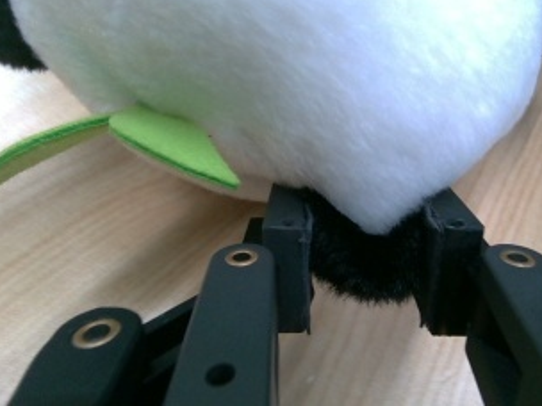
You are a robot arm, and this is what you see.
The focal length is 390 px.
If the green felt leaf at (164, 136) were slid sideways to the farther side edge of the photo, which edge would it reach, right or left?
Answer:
Right.
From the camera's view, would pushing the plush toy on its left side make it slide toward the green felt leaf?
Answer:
No.
